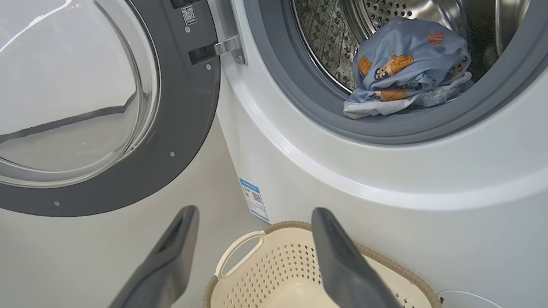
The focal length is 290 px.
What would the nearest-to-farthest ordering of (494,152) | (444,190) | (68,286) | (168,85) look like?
(494,152)
(444,190)
(168,85)
(68,286)

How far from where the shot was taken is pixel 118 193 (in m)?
0.430

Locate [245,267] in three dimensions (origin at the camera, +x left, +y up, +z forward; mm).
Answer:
(44, -183, 439)

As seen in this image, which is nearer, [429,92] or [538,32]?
[538,32]

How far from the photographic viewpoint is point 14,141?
1.065ft

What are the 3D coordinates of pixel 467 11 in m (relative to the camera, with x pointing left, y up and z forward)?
(-0.315, 0.232, 0.486)

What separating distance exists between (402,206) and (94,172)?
0.421m

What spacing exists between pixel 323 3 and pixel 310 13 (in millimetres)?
40

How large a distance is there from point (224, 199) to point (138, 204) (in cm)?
26.0

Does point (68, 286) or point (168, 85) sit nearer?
point (168, 85)

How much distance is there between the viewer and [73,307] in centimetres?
52.5

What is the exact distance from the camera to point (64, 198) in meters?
0.398

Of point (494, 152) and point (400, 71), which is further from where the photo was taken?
point (400, 71)

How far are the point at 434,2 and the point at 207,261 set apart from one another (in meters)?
0.645

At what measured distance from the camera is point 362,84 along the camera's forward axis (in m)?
0.407

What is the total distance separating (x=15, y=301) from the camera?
1.800 feet

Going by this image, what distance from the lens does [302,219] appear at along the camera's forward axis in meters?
0.504

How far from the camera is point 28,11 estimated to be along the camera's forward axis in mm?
279

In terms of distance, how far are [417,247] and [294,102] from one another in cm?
23.8

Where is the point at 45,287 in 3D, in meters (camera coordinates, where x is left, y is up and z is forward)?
(0.525, -0.307, 0.572)

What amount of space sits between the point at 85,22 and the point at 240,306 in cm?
45.0

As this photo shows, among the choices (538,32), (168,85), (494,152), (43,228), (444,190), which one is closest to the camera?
(538,32)

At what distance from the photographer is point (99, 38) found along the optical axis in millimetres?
320
